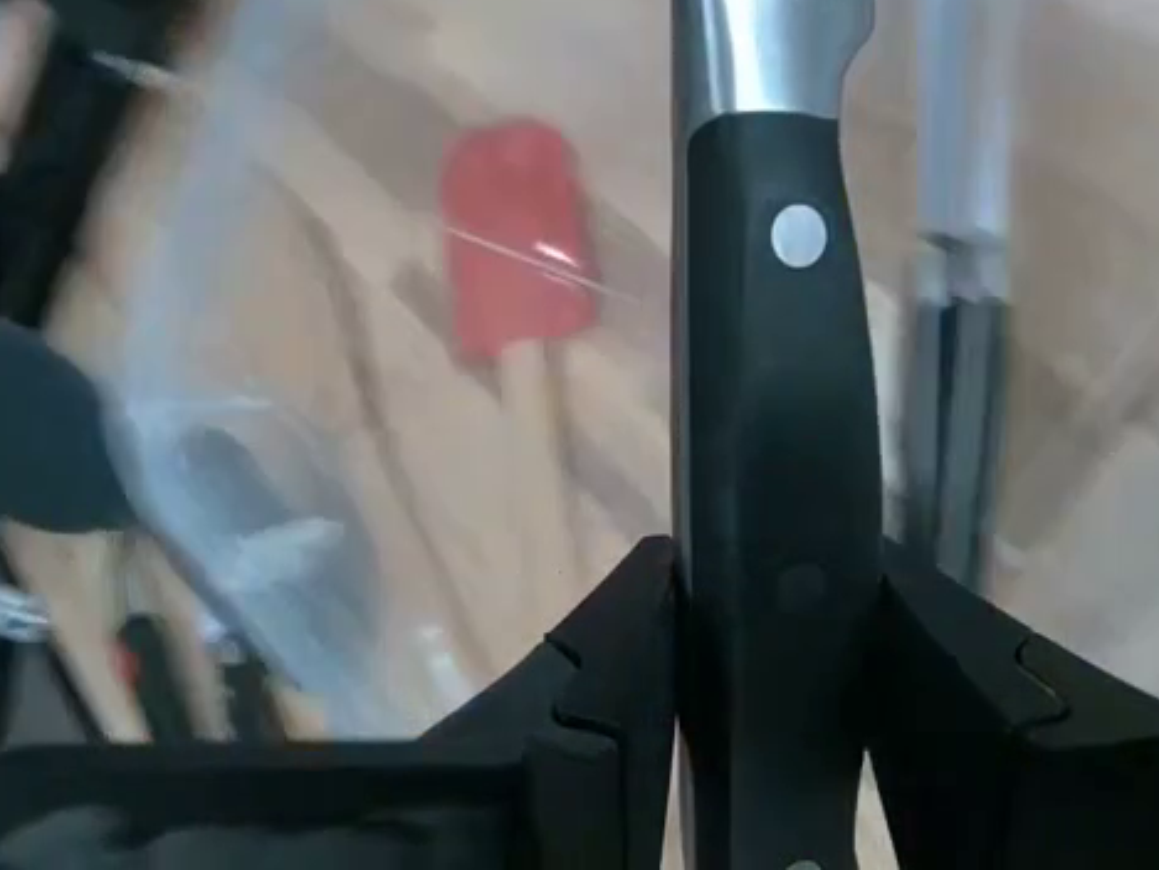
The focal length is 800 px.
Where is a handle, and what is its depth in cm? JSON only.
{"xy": [774, 386], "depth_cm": 7.7}
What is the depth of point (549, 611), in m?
0.294
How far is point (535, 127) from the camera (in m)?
0.301
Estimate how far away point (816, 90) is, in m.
0.080
